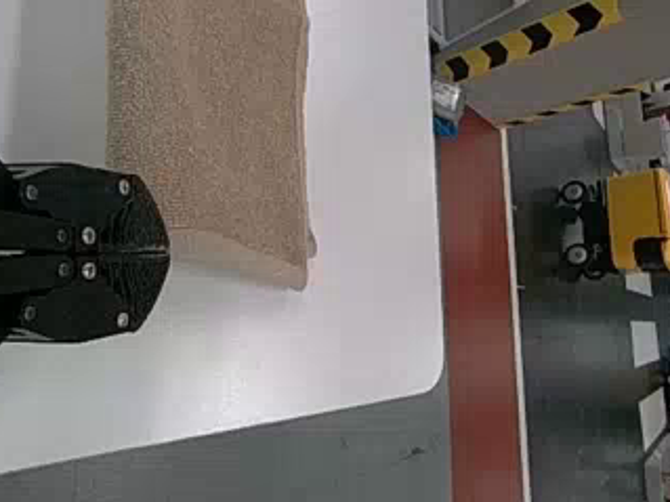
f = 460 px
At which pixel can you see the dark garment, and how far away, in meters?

Not found

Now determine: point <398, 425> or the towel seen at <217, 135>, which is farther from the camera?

Point <398, 425>

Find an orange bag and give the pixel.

Not in this picture

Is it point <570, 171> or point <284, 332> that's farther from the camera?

Point <570, 171>

